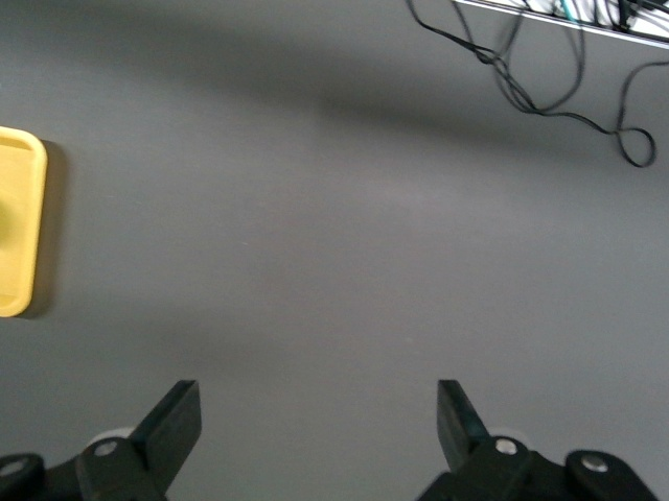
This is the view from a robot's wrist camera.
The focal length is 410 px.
[INFO] camera depth of the tray at (27, 223): 22.2in
[INFO] camera depth of pixel (394, 176): 24.0in
[INFO] camera depth of pixel (552, 485): 3.8in
[INFO] camera depth of pixel (463, 108): 23.9in
[INFO] camera depth of pixel (259, 266): 24.1in
[INFO] camera depth of pixel (300, 80): 23.3in
